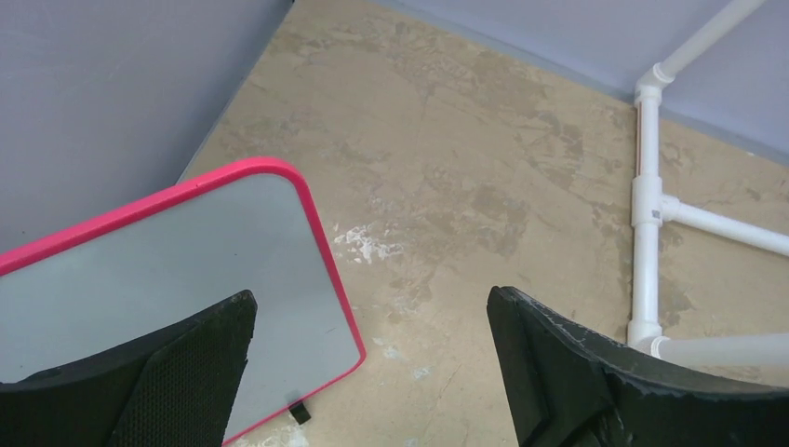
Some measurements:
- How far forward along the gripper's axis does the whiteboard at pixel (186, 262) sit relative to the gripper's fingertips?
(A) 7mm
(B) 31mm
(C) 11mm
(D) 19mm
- (B)
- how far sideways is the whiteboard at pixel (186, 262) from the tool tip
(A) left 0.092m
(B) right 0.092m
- (A)
